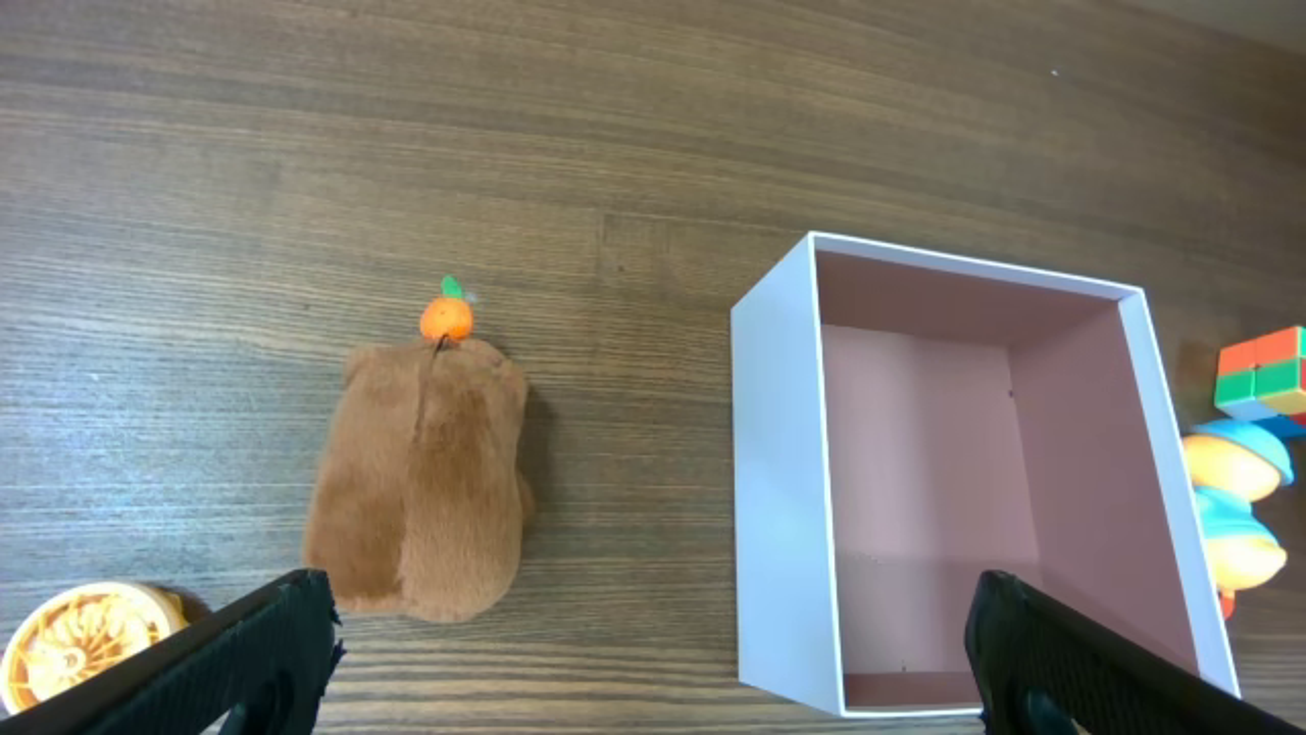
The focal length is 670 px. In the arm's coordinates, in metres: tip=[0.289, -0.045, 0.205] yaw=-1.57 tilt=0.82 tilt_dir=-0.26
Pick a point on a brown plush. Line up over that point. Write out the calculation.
Brown plush: at (419, 513)
Where the gripper would land: (523, 596)
Offset right in the image ≈ -0.042 m
Offset up in the image ≈ 0.026 m
Image right, in the arm's axes = (cos(yaw), sin(yaw)) = (cos(-1.57), sin(-1.57)) = (0.001, -1.000)
Image up, in the arm's axes = (-sin(yaw), cos(yaw)) = (1.000, 0.001)
Move = offset right × image right + offset up × image up = -0.042 × (0.001, -1.000) + 0.026 × (1.000, 0.001) = (0.026, 0.042) m
New position = tip + move = (0.289, -0.045) + (0.026, 0.042) = (0.315, -0.003) m
Distance to move = √(0.026² + 0.042²) = 0.049 m
Lined up before the move (within 0.02 m)? 0.049 ≥ 0.02, so no
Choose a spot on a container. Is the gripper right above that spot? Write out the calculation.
Container: at (960, 437)
Where the gripper would land: (523, 596)
Offset right in the image ≈ 0.244 m
Offset up in the image ≈ 0.088 m
Image right, in the arm's axes = (cos(yaw), sin(yaw)) = (cos(-1.57), sin(-1.57)) = (0.001, -1.000)
Image up, in the arm's axes = (-sin(yaw), cos(yaw)) = (1.000, 0.001)
Move = offset right × image right + offset up × image up = 0.244 × (0.001, -1.000) + 0.088 × (1.000, 0.001) = (0.088, -0.244) m
New position = tip + move = (0.289, -0.045) + (0.088, -0.244) = (0.377, -0.289) m
Distance to move = √(0.088² + (-0.244)²) = 0.259 m
Lined up (within 0.02 m)? 0.259 ≥ 0.02, so no
